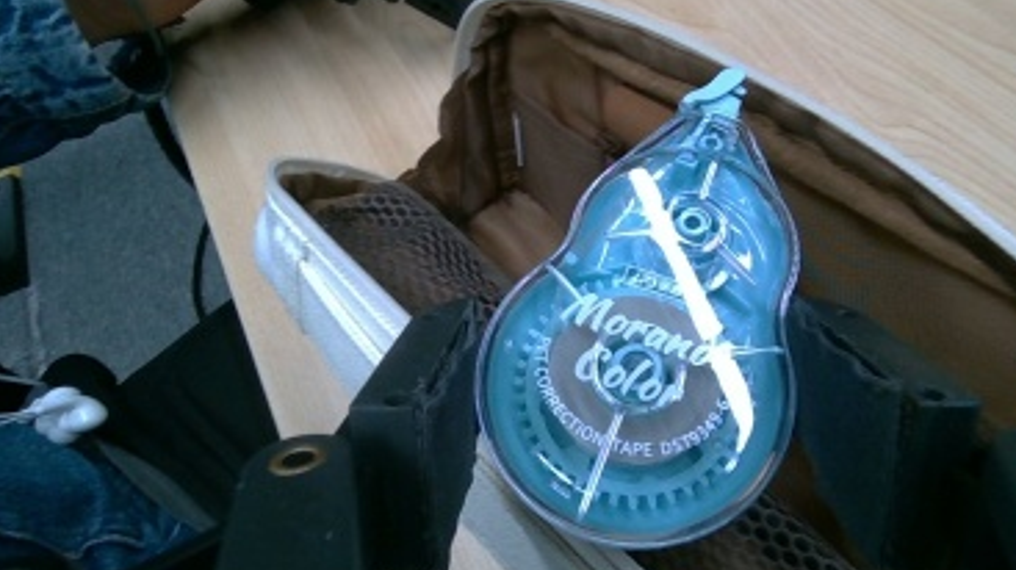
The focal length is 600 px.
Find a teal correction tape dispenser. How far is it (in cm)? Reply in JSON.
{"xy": [646, 366], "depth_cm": 7.9}
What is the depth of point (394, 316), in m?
0.13
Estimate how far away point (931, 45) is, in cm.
27.4
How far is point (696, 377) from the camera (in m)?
0.08
